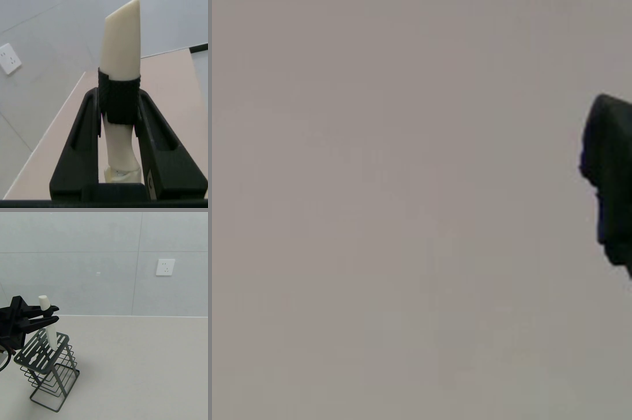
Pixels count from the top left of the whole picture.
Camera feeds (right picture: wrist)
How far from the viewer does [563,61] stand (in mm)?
608

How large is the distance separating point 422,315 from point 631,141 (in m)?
0.294

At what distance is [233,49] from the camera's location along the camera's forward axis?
1.785 ft

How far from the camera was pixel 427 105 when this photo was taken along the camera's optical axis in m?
0.529

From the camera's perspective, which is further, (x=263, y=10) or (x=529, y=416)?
(x=263, y=10)

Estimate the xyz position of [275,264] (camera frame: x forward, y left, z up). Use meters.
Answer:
(0.403, 0.079, -0.029)

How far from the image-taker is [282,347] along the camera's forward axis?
1.208ft

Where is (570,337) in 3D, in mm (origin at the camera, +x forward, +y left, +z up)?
(410, -70, -63)

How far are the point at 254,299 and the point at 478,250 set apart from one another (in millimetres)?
129

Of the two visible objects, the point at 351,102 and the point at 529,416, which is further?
the point at 351,102

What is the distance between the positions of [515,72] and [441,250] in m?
0.199

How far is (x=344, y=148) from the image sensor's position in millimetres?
479

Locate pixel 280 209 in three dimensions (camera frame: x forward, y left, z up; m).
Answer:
(0.431, 0.082, 0.000)

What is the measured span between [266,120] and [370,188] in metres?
0.086

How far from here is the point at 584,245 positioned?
1.501 ft

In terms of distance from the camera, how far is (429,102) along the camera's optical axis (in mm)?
532

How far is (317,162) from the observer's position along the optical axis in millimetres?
465

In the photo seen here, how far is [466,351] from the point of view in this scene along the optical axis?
0.390 metres

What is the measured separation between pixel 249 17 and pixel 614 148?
0.520 meters

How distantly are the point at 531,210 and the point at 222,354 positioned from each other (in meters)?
0.204
